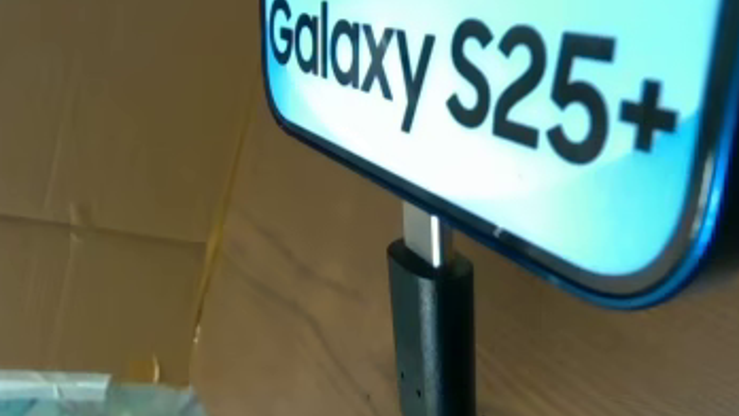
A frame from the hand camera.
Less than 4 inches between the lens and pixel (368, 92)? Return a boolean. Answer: true
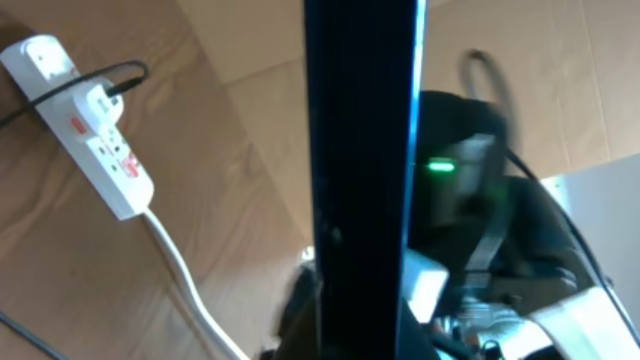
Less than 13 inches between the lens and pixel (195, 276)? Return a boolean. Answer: false
